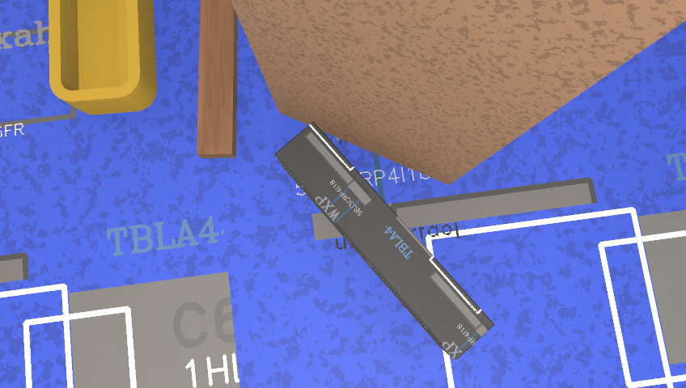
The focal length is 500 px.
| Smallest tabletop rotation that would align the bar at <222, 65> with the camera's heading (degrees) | 2 |
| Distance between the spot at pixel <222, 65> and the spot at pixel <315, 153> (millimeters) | 95 |
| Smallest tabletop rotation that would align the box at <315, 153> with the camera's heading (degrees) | 42 |
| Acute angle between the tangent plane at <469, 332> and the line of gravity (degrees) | 90 |
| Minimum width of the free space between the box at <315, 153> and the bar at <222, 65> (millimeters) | 31 |
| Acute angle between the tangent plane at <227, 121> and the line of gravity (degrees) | 90 |
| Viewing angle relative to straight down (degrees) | 8 |
